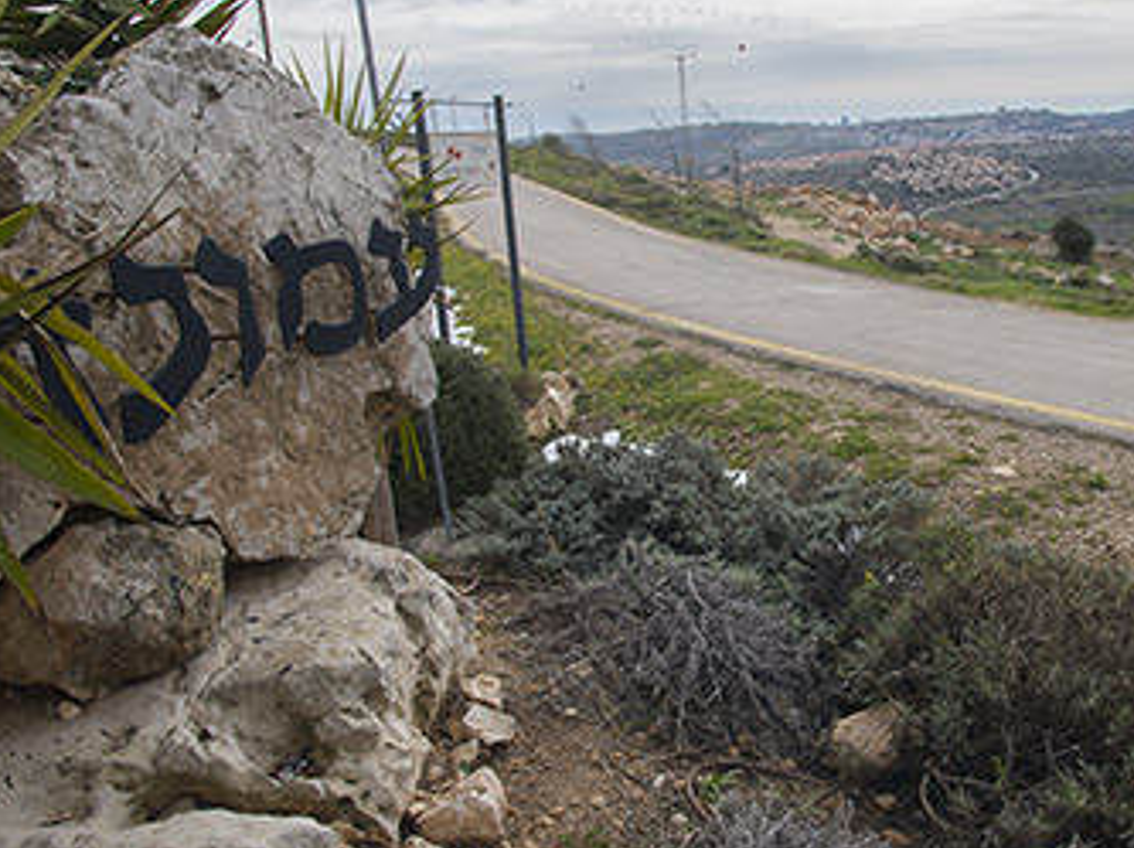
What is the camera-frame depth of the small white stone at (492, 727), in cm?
373.6
